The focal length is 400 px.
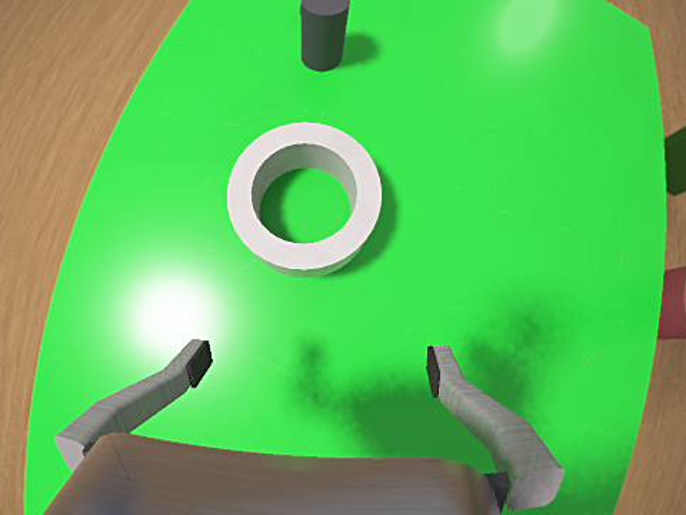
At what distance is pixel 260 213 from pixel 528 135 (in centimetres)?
26.9

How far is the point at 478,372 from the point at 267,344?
17.5cm

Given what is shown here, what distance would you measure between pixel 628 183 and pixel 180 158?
18.16 inches

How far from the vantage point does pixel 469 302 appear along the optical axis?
0.326 meters

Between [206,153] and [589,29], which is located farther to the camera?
[589,29]

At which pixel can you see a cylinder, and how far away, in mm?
(323, 33), 298 mm

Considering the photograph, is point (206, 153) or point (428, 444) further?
point (206, 153)

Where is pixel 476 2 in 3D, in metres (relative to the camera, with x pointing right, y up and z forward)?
(0.152, 0.302, 0.388)

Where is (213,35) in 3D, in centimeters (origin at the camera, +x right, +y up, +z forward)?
(-13.6, 22.5, 35.4)

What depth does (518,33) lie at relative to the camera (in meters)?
0.384

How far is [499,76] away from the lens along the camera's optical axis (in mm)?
370

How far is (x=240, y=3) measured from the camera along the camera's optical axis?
1.191 feet

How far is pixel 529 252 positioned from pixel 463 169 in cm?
9.7

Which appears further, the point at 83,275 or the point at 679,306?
the point at 679,306

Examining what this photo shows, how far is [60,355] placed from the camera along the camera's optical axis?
0.956 feet

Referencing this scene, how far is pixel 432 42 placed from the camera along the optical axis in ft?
1.214

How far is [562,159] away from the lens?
35.8 centimetres

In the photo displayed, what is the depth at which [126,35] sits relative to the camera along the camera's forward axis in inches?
46.82
